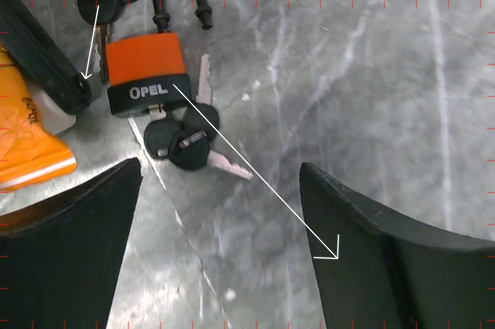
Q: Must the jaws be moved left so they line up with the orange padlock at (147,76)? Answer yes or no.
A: Yes
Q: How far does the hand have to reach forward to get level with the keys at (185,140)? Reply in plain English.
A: Depth-wise, along the approach, the keys at (185,140) lies in front of the fingers by 0.030 m.
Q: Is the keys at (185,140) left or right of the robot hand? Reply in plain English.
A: Measured against the claw, the keys at (185,140) lies left.
